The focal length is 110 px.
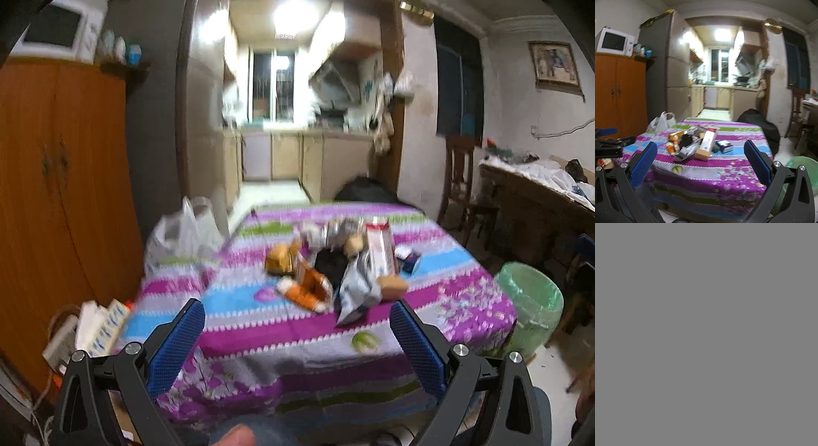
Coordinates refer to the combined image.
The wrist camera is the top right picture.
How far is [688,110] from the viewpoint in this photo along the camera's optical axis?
5.482 ft

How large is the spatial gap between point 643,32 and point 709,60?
2910 mm

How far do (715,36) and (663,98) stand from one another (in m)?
2.70

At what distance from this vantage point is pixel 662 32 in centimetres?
93.4

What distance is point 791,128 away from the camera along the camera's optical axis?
58.17 inches

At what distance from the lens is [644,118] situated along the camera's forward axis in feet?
3.53

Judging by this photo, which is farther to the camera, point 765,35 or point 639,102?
point 765,35

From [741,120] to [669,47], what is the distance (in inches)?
56.59

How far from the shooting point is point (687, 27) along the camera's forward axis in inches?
48.78

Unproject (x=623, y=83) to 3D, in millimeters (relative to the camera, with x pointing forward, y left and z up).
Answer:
(714, 751, 264)

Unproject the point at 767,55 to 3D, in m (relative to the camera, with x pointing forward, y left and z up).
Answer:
(1.339, -1.016, 0.923)

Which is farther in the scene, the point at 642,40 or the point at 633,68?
the point at 642,40

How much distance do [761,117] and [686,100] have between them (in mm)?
1188

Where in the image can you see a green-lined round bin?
(809, 173)

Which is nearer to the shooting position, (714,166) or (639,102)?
(714,166)

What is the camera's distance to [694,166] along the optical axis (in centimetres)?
34.0

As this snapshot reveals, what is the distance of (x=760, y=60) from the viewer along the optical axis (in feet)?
5.79

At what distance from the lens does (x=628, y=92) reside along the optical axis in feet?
2.62
